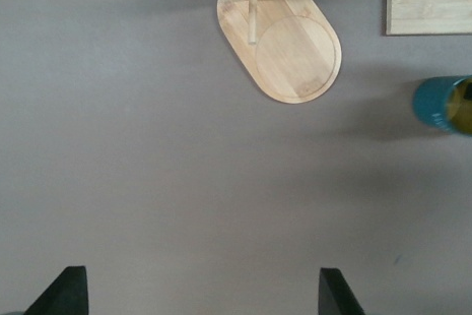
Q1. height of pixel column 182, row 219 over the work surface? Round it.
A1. About 0 centimetres

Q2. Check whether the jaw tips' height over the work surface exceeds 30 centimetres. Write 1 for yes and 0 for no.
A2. 1

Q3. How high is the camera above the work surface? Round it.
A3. About 60 centimetres

